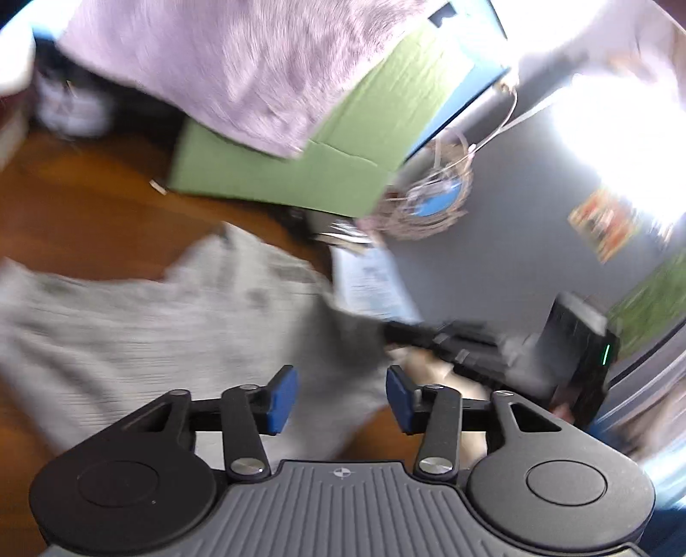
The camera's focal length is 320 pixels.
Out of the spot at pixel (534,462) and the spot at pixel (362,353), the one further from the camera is the spot at pixel (362,353).
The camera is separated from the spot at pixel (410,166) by 0.55m.
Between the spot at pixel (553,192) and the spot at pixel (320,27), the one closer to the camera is the spot at pixel (320,27).
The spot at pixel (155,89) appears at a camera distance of 0.21m.
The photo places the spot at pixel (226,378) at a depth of 0.21m.
